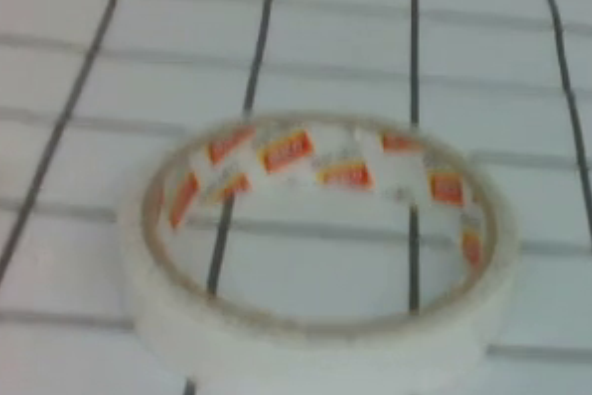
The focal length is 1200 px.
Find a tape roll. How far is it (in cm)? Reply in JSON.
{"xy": [251, 352], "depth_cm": 24.9}
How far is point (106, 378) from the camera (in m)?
0.257
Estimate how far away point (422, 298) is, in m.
0.291
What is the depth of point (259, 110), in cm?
34.8
